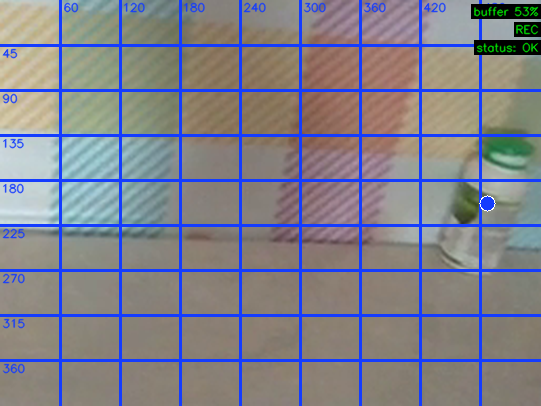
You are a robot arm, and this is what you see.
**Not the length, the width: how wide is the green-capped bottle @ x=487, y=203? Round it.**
The green-capped bottle @ x=487, y=203 is approximately 5 cm in width.

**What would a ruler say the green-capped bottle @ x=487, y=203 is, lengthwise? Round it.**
The longest side of the green-capped bottle @ x=487, y=203 is approximately 12 cm.

